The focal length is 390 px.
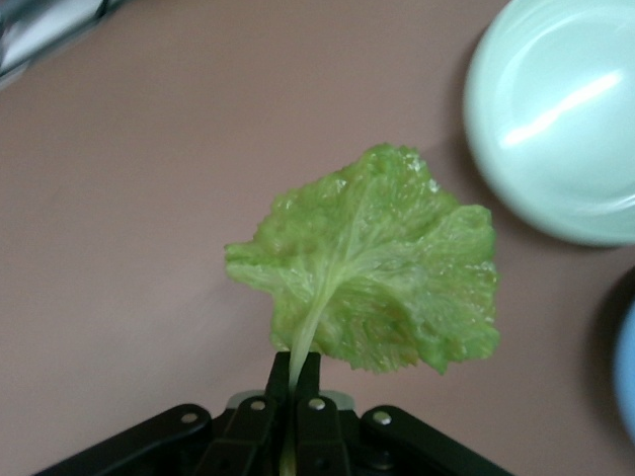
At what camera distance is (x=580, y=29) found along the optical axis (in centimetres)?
28.0

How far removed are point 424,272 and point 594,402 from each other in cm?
24.7

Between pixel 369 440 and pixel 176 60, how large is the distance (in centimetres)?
31.9

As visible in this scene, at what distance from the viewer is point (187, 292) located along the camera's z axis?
319 mm

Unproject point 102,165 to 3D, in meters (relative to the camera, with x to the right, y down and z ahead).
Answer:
(-0.178, -0.060, 0.325)

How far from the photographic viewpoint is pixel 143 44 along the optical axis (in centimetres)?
32.2

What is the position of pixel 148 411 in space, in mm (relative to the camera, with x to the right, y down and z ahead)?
(-139, 143, 321)

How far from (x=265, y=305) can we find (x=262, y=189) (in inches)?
3.62

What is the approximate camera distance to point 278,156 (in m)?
0.31

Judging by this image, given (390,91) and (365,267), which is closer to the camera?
(365,267)

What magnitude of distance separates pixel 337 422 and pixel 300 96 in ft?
0.86

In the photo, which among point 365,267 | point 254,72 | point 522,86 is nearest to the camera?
point 365,267

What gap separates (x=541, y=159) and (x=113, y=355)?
368 millimetres

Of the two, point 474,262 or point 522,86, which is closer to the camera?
point 474,262

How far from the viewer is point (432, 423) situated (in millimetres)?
302

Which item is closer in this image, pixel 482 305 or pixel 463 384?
pixel 482 305

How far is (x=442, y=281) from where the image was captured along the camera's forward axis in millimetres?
151

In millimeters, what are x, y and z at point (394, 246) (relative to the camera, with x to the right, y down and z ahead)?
(28, 3, 145)

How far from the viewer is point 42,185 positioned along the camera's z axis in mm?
329

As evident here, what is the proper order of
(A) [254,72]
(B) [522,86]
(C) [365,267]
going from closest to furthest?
(C) [365,267]
(B) [522,86]
(A) [254,72]

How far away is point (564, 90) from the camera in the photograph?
0.922 ft

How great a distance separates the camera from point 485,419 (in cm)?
29.9

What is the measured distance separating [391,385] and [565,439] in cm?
13.7
